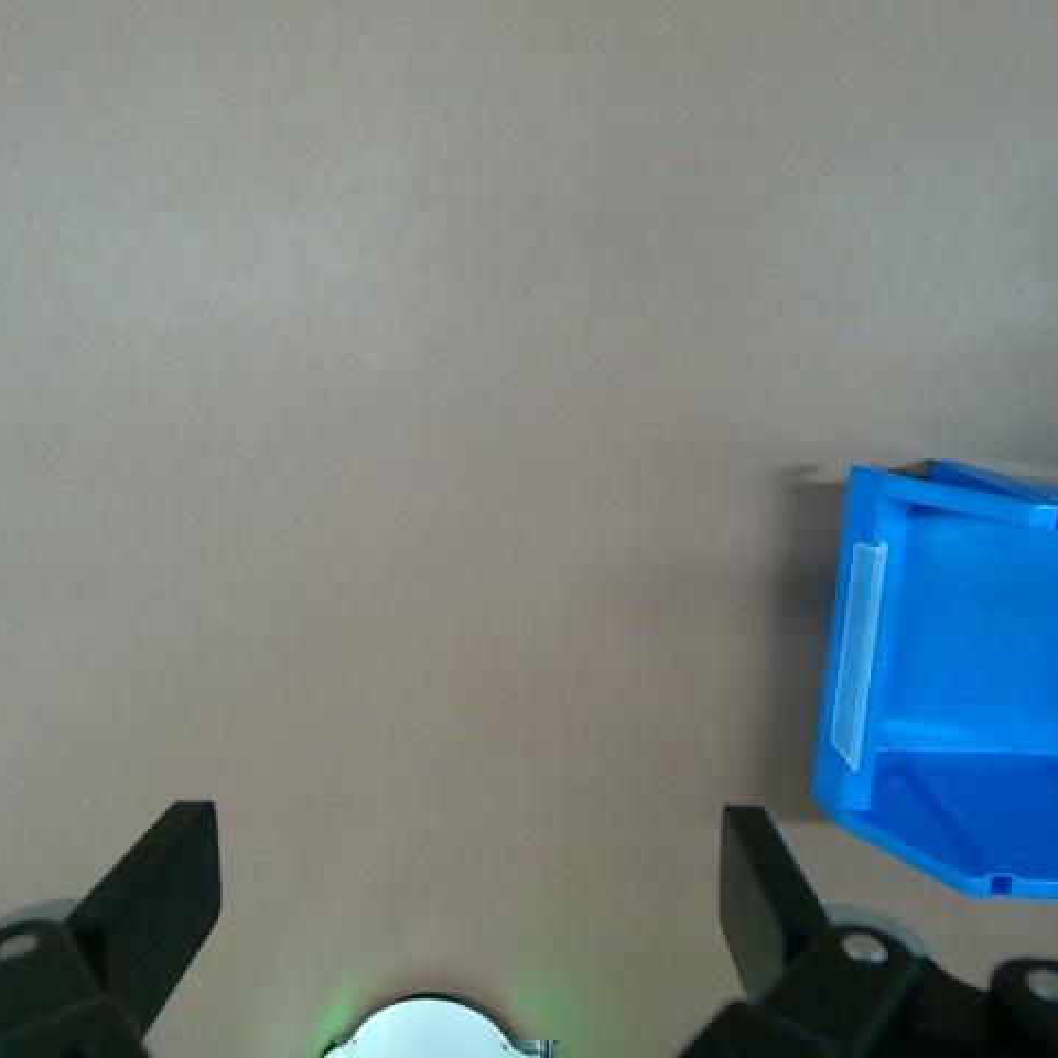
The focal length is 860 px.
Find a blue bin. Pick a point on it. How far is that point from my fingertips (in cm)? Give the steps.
Where the fingertips would meet: pixel (470, 861), depth ≈ 16.4 cm
Blue bin: pixel (1019, 739), depth ≈ 63.1 cm
Ahead = object depth - fingertip depth = 63.1 - 16.4 = 46.7 cm
Right of the fingertips ≈ 37.9 cm
Down from the fingertips ≈ 8.8 cm
Total distance = √(ahead² + right² + down²) = √(46.7² + 37.9² + 8.8²) = 60.8 cm
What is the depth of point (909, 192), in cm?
54.9
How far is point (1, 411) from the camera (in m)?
0.603
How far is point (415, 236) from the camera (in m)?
0.566
